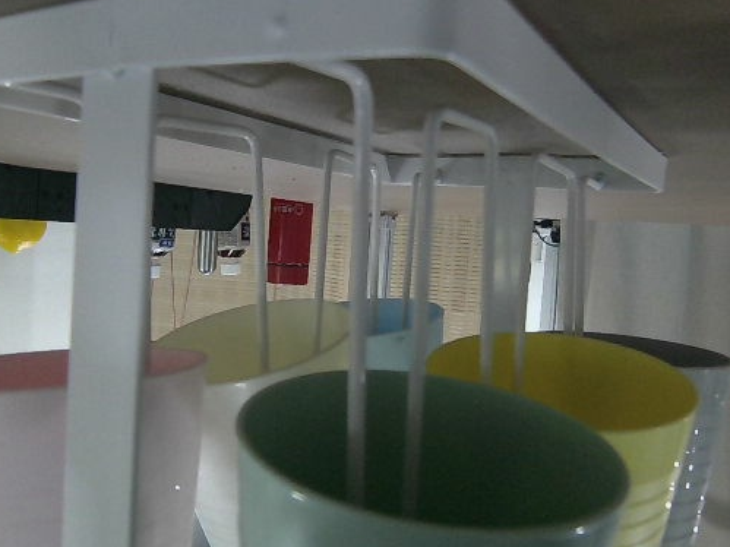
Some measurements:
Need depth of the spot at [470, 82] from the camera. 17.0 cm
Need depth of the spot at [694, 505] from the camera. 24.7 cm
Need depth of the spot at [537, 464] from the camera. 15.9 cm
Need depth of the spot at [386, 386] from the camera. 17.3 cm
Need depth of the spot at [50, 127] from the camera. 32.4 cm
Need depth of the spot at [147, 506] from the camera. 15.4 cm
